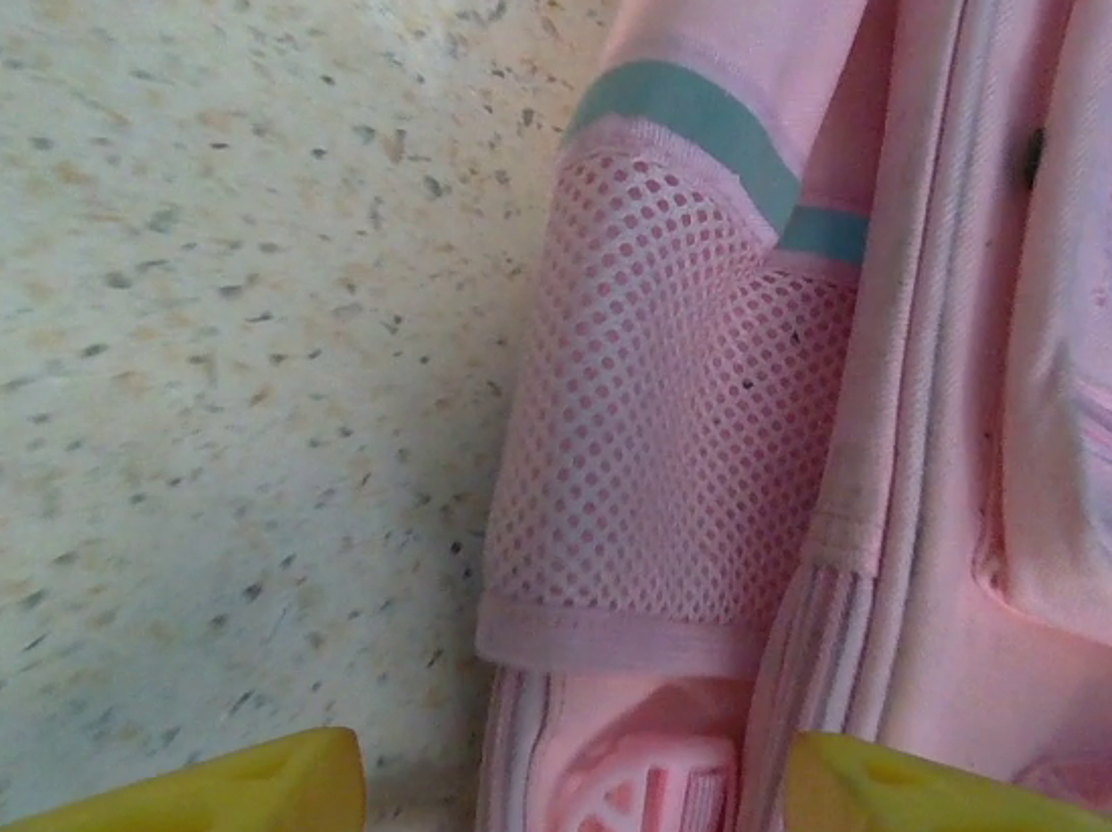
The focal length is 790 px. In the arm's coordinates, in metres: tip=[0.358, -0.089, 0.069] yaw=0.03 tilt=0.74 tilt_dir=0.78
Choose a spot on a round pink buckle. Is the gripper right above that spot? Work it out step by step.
Round pink buckle: at (639, 824)
Going straight down, the gripper lands at: (397, 676)
Error right in the image ~ 0.031 m
Error up in the image ~ -0.024 m
Image right, in the arm's axes = (cos(yaw), sin(yaw)) = (cos(0.03), sin(0.03)) = (1.000, 0.030)
Image up, in the arm's axes = (-sin(yaw), cos(yaw)) = (-0.030, 1.000)
Move = error right * image right + error up * image up = 0.031 * (1.000, 0.030) + (-0.024) * (-0.030, 1.000) = (0.032, -0.023) m
Target = tip + move = (0.358, -0.089) + (0.032, -0.023) = (0.390, -0.112) m
Length of the move = sqrt(0.032**2 + (-0.023)**2) = 0.039 m
Lined up (within 0.02 m)? 0.039 >= 0.02, so no
